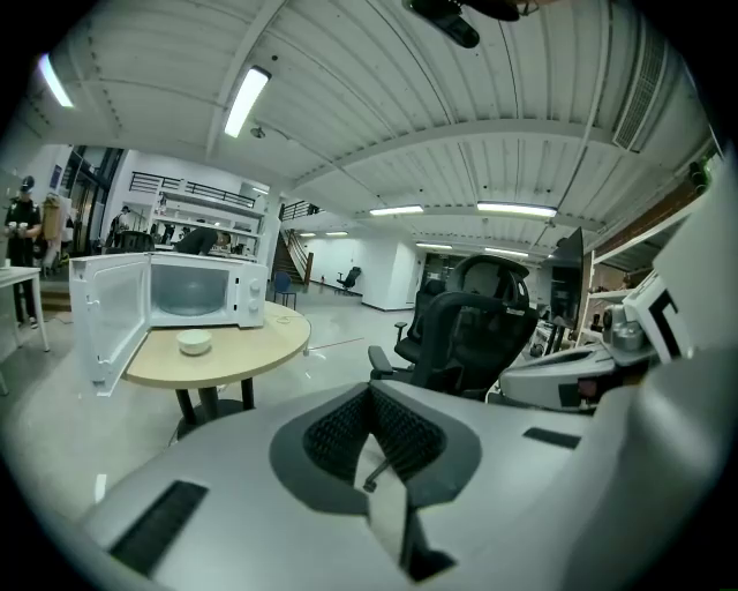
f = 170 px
Estimate the true distance between point (277, 162) and point (205, 300).

3.40 meters

Estimate the true distance between point (309, 196) and point (347, 358).

3.82 meters

Estimate the true distance between point (346, 135) and point (260, 269).

2.48 meters

